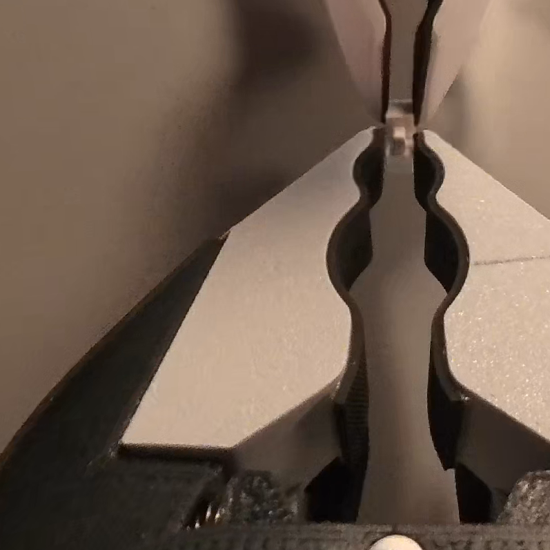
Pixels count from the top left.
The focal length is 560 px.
Q: What distance is pixel (213,380) from the camera at, in centimetres? Tell me briefly.
A: 7.9 centimetres from the camera.
Q: Going by depth from the camera, is pixel (272,292) the nearer one relative to pixel (192,10)? True or false?
A: True.
Q: For this image, is pixel (13,102) less than 10 centimetres away from the camera? True or false?
A: False.
Q: Distance, pixel (192,10) to pixel (13,102), in centimetres? Tell me briefly.
A: Straight line: 6.9 centimetres.
Q: How far from the camera would you say pixel (453,448) is, in centimetres? Tell me briefly.
A: 7.7 centimetres, roughly.
